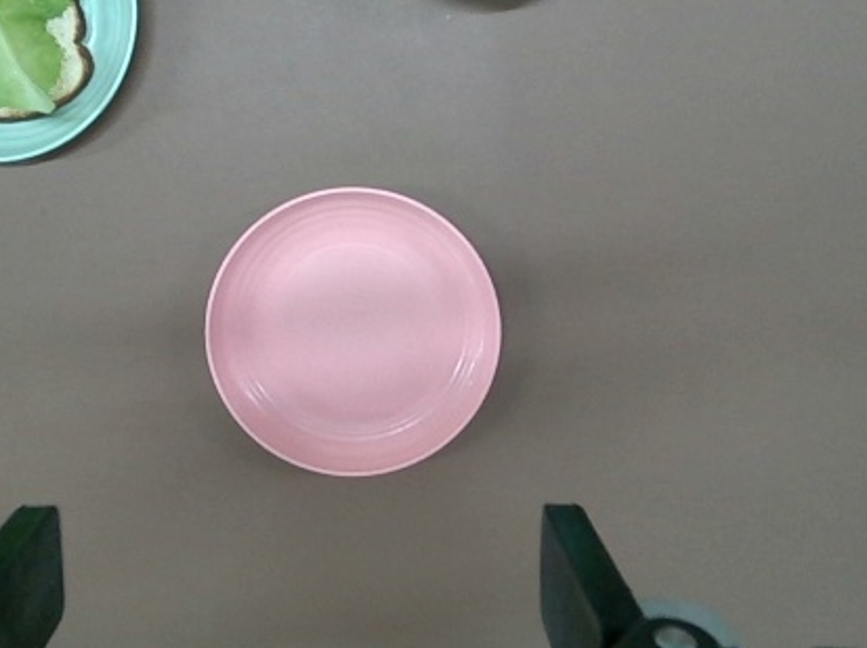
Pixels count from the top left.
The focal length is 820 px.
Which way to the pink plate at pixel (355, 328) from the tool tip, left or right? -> right
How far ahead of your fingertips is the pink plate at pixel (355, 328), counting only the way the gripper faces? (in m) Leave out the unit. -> 0.398
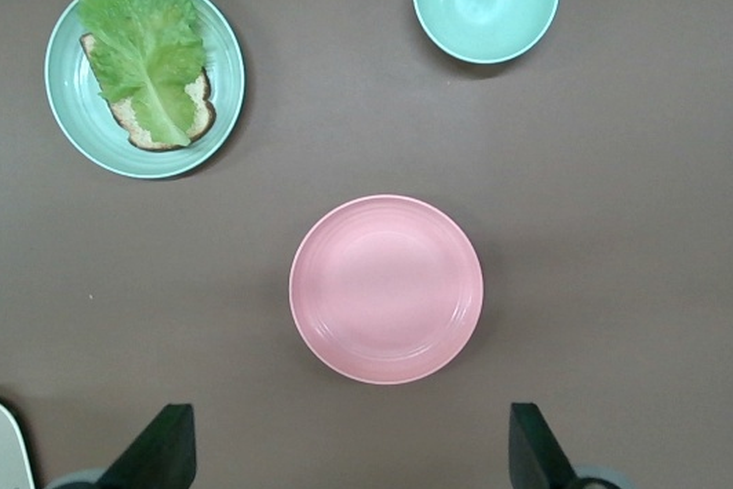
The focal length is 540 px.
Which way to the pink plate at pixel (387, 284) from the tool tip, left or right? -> right
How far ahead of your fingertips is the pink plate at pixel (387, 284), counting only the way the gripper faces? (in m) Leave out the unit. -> 0.398
